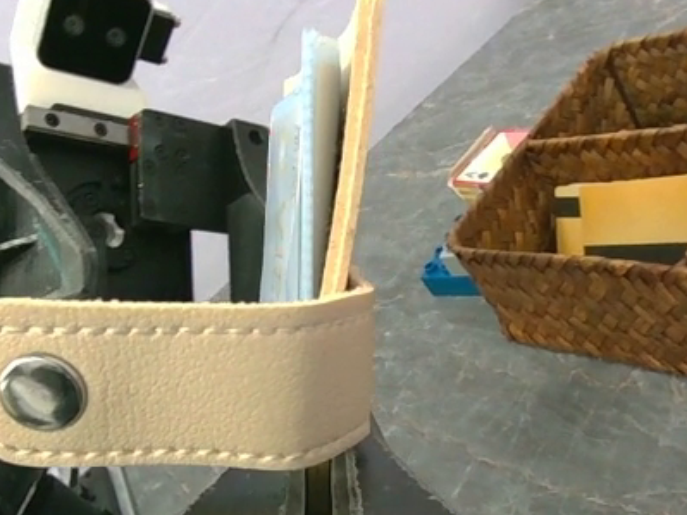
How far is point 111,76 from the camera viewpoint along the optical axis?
319mm

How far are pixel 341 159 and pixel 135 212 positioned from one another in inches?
8.51

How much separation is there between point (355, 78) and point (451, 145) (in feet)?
2.021

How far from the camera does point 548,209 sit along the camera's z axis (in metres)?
0.479

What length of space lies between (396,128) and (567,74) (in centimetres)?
20.1

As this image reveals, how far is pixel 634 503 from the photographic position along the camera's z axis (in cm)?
32.7

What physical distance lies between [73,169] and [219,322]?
0.782 ft

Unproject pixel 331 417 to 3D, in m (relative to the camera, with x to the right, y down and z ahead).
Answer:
(-0.002, 0.020, 0.091)

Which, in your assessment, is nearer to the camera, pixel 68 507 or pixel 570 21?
pixel 68 507

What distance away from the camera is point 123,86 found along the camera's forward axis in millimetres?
327

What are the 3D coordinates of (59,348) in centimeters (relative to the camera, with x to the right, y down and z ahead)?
(-3.2, 1.0, 8.3)

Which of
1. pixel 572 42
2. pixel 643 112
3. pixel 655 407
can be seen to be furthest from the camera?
pixel 572 42

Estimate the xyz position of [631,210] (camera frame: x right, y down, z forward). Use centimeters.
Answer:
(16.1, -2.5, 42.3)

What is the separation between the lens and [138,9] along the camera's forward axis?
313 millimetres

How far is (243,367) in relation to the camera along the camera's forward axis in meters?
0.085

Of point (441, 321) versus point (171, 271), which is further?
point (441, 321)

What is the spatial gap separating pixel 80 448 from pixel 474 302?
0.440m

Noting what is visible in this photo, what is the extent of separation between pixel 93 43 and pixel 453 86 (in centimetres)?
55.8

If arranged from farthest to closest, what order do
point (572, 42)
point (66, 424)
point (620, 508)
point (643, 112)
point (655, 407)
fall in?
point (572, 42) → point (643, 112) → point (655, 407) → point (620, 508) → point (66, 424)

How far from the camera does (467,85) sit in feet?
2.602

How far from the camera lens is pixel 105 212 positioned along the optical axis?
0.999 ft

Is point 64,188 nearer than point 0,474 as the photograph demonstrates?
Yes

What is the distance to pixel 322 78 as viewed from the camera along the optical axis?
11.0 centimetres
